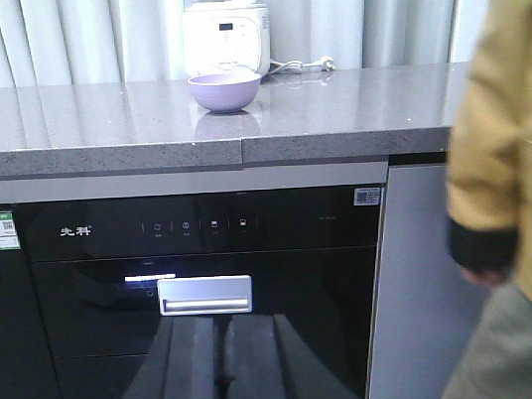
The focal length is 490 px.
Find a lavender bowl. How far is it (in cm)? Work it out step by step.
Pixel: (220, 92)
Endpoints: (193, 96), (257, 90)
Apparent size = √((257 - 193)² + (96 - 90)²) = 64 px
True size ≈ 11.6 cm
Distance from the camera = focal length · true size / apparent size = 490 · 11.6 / 64 = 88.8 cm
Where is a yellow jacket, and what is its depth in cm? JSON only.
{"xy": [494, 147], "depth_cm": 52.3}
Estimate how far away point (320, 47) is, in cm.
131.4
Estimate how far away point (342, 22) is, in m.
1.282
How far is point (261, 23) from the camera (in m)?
1.126
